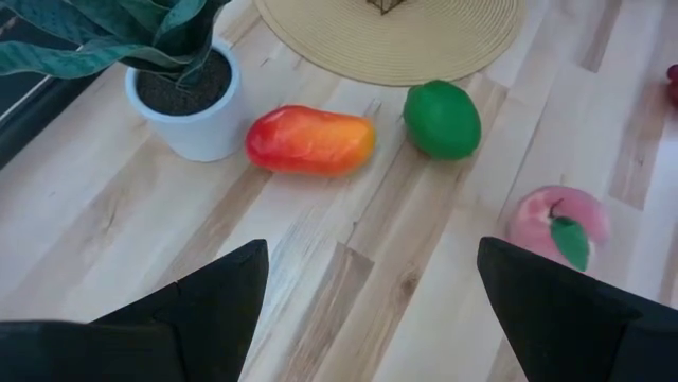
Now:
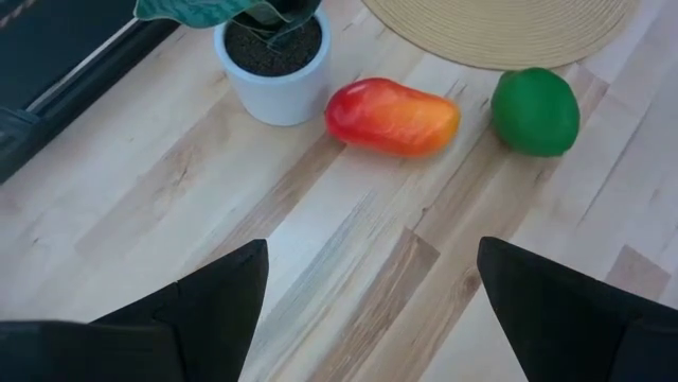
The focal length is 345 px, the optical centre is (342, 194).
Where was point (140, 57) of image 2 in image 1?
[59, 110]
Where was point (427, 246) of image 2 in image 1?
[361, 258]
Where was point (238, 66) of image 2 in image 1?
[151, 109]
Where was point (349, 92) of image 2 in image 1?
[265, 122]
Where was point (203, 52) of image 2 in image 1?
[125, 99]
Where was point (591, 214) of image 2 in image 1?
[509, 206]
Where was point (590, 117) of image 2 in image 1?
[496, 119]
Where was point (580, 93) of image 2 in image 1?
[483, 100]
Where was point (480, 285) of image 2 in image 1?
[416, 289]
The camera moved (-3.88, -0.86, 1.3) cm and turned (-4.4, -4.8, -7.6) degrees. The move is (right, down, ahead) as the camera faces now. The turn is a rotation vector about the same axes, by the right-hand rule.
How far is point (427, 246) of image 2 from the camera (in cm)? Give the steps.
Match in image 1: (361, 258)
Lens distortion: small
With the camera's turn undone = (361, 258) rotated by (4.4, 4.8, 7.6) degrees = (383, 235)
Disparity in x = 383 - 427 = -44 px
Pixels from centre = 383 - 342 = 41 px
Depth = (focal length × move right - pixels from centre × move ahead) / disparity = (345 × (-3.88) - 41 × 1.3) / (-44) = (-1338.6 - 53.3) / (-44) = -1391.9 / (-44) = 31.6 cm
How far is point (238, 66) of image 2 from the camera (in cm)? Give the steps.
Match in image 1: (151, 109)
Lens distortion: small
With the camera's turn undone = (151, 109) rotated by (4.4, 4.8, 7.6) degrees = (197, 62)
Disparity in x = 197 - 238 = -41 px
Pixels from centre = 197 - 342 = -145 px
Depth = (focal length × move right - pixels from centre × move ahead) / disparity = (345 × (-3.88) - (-145) × 1.3) / (-41) = (-1338.6 - (-188.5)) / (-41) = -1150.1 / (-41) = 28.1 cm
